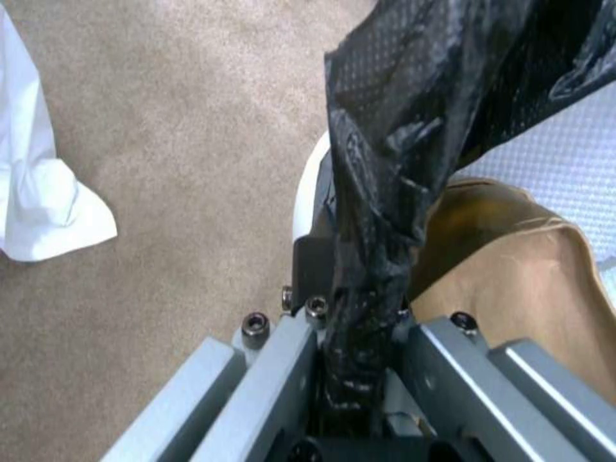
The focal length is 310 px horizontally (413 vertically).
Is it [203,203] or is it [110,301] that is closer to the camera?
[110,301]

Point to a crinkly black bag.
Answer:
[385,161]

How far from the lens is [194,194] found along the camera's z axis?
0.555 metres

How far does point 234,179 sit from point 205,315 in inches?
8.24

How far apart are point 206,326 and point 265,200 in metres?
0.219

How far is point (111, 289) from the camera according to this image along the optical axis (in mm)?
444

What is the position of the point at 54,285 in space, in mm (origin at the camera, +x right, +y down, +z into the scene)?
(-337, 57, 419)

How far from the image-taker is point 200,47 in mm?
708

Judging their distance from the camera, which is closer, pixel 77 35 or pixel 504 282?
pixel 504 282

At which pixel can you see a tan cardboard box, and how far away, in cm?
(527, 289), 14.1 cm

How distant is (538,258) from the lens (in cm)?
13.9

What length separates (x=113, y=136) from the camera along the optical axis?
0.536 meters

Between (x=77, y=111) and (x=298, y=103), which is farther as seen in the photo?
(x=298, y=103)

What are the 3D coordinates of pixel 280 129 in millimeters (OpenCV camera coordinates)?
(-58, -169, 710)

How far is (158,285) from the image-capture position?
18.59 inches

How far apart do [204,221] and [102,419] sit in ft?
0.840

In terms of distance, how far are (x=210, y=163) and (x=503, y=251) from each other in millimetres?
537

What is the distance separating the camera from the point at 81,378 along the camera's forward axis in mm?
392

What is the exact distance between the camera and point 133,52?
24.56 inches
